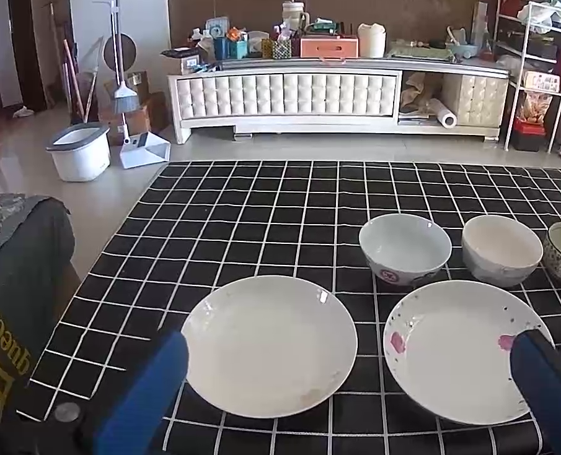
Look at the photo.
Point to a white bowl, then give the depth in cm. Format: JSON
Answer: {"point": [405, 249], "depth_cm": 48.6}
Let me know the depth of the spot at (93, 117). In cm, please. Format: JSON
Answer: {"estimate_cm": 207.3}
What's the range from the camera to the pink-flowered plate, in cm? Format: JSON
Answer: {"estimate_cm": 36.1}
